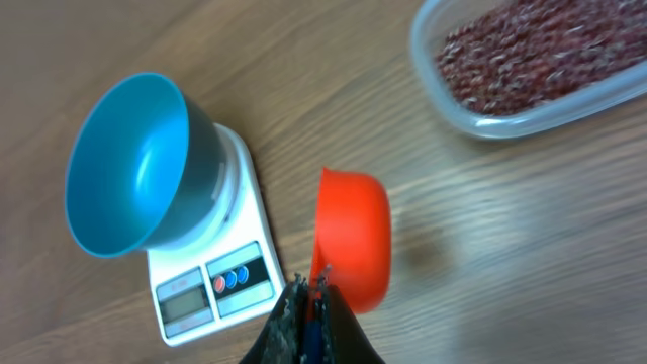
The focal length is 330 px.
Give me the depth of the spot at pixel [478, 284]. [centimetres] 23.5 cm
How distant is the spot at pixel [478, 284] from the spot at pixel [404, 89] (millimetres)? 172 mm
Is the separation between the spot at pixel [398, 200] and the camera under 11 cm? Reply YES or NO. NO
